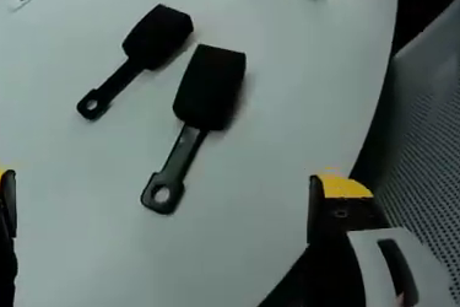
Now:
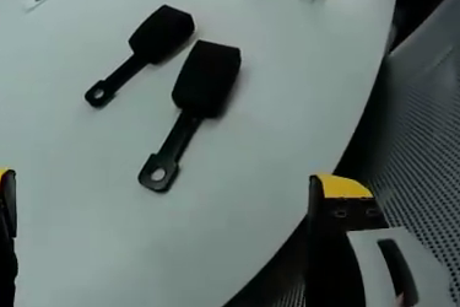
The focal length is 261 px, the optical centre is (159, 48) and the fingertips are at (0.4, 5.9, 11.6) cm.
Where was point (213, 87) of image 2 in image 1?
[216, 97]
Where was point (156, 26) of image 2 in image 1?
[151, 28]
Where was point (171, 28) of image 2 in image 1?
[168, 31]
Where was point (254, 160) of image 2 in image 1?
[261, 176]
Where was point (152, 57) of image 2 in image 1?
[149, 62]
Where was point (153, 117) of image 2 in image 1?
[153, 130]
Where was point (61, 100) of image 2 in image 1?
[53, 107]
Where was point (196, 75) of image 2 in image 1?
[199, 84]
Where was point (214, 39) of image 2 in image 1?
[216, 43]
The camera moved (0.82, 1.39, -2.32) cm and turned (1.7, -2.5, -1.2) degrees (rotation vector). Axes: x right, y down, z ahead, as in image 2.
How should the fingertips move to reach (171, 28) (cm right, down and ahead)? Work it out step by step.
Same point in image 1: (168, 31)
Lens distortion: small
Corrected for the turn = (168, 31) rotated by (-1.7, 2.5, 1.2) degrees = (180, 39)
Parallax in y = 39 - 28 = 11 px
Pixels from centre = 39 - 48 = -9 px
Depth = (focal length × move down - pixels from centre × move ahead) / parallax = (261 × 1.39 - (-9) × (-2.32)) / 11 = (362.79 - 20.88) / 11 = 341.91 / 11 = 31.1 cm
Right of the camera = (x - centre x) × depth / focal length = (171 - 159) × 31.1 / 261 = 1.4 cm
Down from the camera = (y - centre y) × depth / focal length = (28 - 48) × 31.1 / 261 = -2.4 cm
From the fingertips = (right, down, depth) - fingertips = (1.4, -2.4, 31.1) - (0.4, 5.9, 11.6) = (1.0, -8.3, 19.5) cm
Between the fingers? no
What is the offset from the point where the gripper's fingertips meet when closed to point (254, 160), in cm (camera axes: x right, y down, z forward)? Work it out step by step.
Same point in image 1: (261, 176)
Lens distortion: too large to triangulate
Depth ≈ 19.7 cm
Right of the camera ≈ 8.1 cm
Down from the camera ≈ 9.5 cm
From the fingertips = (right, down, depth) - fingertips = (8.1, 9.5, 19.7) - (0.4, 5.9, 11.6) = (7.7, 3.6, 8.1) cm
Between the fingers? no
